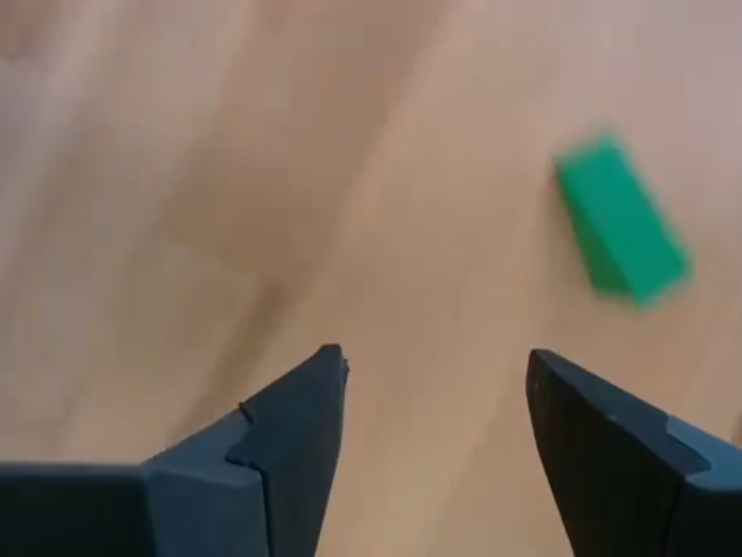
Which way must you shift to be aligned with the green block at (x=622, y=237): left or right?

right

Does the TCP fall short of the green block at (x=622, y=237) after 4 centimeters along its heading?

Yes

